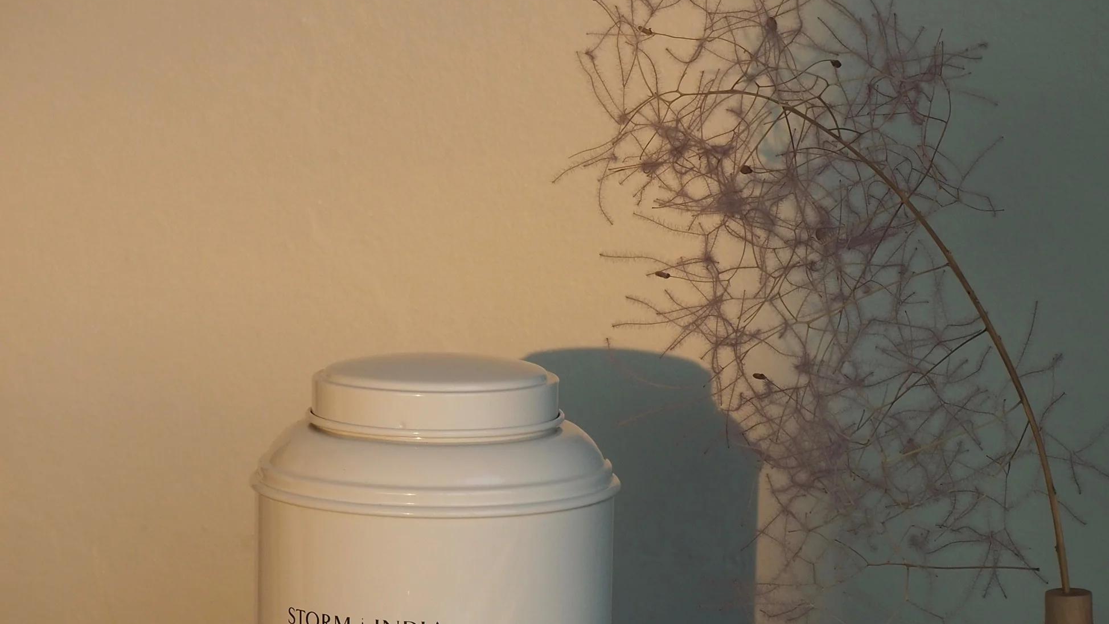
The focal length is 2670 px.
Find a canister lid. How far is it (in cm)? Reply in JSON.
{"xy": [434, 397], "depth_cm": 76.5}
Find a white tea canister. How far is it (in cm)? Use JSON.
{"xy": [434, 611], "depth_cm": 75.2}
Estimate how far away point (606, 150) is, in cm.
92.1
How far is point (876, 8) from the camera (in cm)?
91.8
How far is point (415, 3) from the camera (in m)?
0.91
